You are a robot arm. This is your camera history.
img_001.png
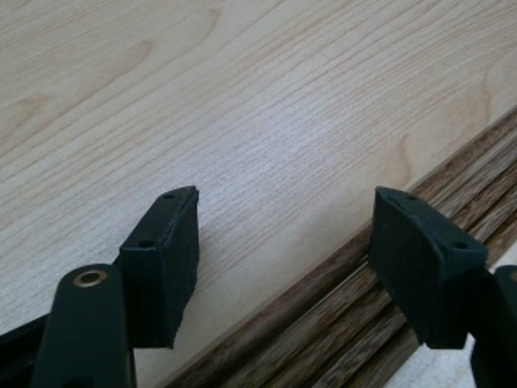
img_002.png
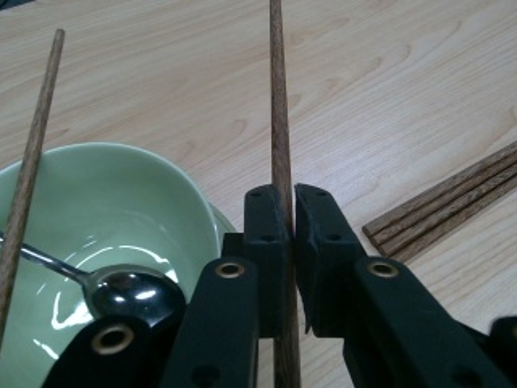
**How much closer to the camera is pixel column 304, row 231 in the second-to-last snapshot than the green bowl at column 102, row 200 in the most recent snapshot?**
63mm

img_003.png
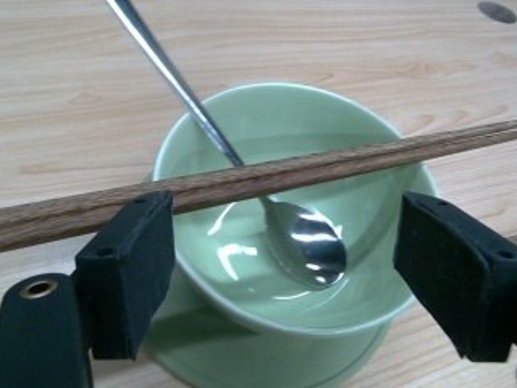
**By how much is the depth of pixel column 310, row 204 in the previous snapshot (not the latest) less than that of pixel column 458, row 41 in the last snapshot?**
284mm

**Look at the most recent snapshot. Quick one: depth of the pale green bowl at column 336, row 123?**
184mm

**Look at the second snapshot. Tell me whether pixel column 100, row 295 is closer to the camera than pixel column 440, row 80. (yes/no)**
yes

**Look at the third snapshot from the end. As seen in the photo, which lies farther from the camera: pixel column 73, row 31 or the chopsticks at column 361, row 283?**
pixel column 73, row 31

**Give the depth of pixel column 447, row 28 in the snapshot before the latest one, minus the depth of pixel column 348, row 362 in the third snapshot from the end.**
226mm

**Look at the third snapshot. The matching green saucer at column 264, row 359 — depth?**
164mm

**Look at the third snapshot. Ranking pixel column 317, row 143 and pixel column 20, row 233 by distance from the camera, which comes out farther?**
pixel column 317, row 143

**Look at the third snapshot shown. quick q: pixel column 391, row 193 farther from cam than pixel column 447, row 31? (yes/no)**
no

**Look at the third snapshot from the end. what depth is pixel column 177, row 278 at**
75mm

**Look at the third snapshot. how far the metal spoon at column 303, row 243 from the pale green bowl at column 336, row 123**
65mm

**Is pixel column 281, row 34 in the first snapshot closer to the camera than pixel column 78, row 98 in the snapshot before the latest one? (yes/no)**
yes

